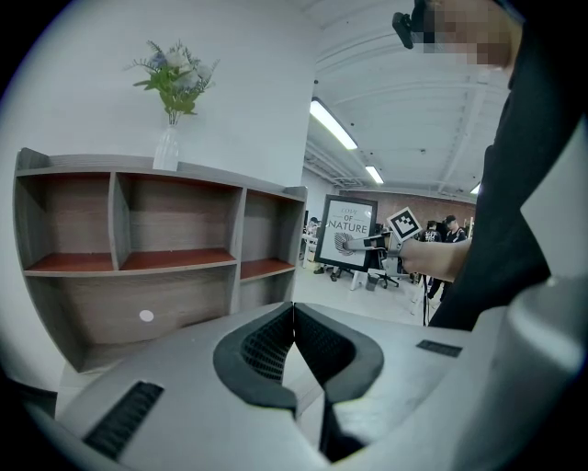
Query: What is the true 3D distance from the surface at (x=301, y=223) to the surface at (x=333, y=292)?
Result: Somewhere around 2101 millimetres.
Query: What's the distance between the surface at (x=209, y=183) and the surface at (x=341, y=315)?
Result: 391 millimetres
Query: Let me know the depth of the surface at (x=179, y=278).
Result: The depth is 362 millimetres.
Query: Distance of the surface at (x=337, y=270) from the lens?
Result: Approximately 2913 millimetres.
